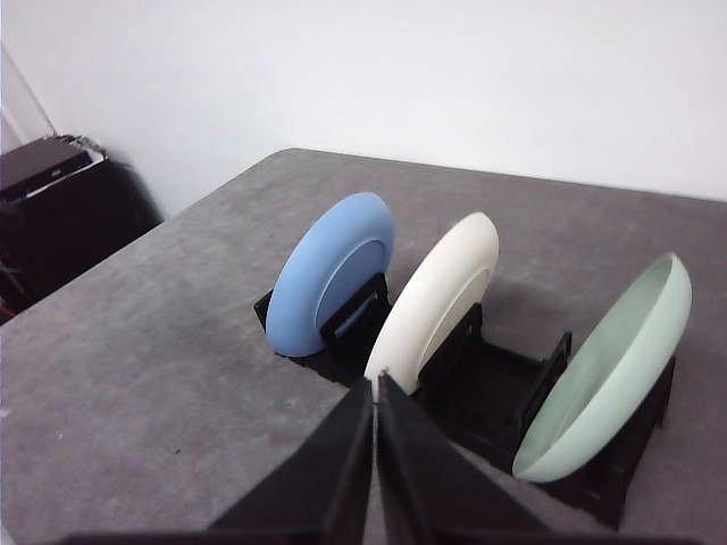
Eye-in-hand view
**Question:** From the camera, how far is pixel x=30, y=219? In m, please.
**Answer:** It's about 1.674 m away.

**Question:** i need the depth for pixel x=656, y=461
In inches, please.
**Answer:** Approximately 16.8 in.

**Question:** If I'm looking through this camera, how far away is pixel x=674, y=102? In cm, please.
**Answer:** It's roughly 64.7 cm from the lens.

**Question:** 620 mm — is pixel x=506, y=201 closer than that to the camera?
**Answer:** no

